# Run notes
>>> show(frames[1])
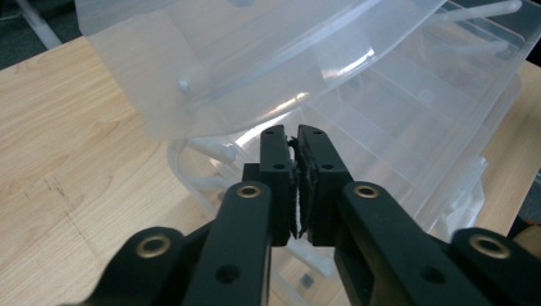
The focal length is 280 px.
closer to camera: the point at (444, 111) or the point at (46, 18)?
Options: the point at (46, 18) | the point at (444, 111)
the point at (444, 111)
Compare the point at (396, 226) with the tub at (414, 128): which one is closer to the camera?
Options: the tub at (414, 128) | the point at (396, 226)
the point at (396, 226)
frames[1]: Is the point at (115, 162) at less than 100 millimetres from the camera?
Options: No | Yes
No
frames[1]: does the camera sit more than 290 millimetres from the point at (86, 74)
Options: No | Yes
Yes
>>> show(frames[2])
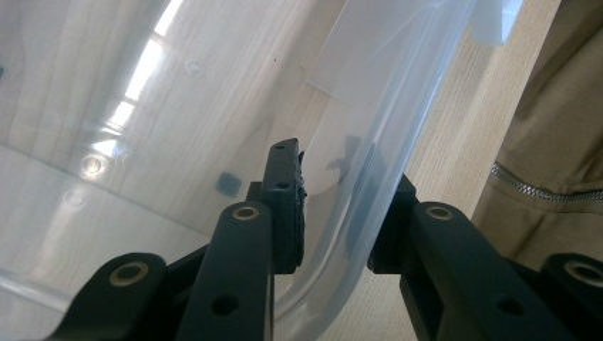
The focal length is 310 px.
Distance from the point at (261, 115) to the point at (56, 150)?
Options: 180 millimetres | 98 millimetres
98 millimetres
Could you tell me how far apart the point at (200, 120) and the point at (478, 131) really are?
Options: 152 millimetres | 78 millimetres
152 millimetres
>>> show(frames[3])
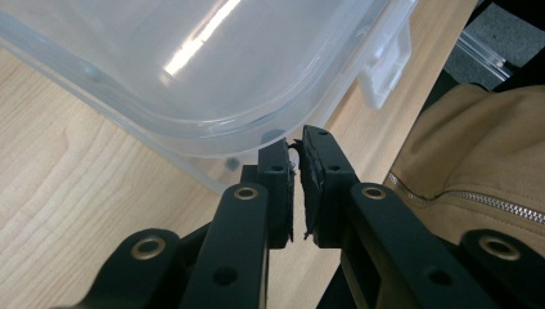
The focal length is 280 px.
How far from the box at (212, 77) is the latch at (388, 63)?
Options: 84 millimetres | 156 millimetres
156 millimetres
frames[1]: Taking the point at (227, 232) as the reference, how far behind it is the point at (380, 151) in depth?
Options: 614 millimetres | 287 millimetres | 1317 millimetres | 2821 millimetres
287 millimetres
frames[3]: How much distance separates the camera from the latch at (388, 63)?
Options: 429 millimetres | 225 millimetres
225 millimetres
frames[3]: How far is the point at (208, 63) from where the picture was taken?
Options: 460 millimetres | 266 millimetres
266 millimetres
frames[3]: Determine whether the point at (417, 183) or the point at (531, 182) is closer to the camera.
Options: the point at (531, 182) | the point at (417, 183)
the point at (531, 182)
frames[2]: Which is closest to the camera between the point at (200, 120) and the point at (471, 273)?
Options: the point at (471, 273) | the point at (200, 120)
the point at (471, 273)
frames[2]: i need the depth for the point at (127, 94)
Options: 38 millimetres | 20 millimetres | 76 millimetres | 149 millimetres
149 millimetres
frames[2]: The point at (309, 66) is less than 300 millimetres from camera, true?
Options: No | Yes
Yes
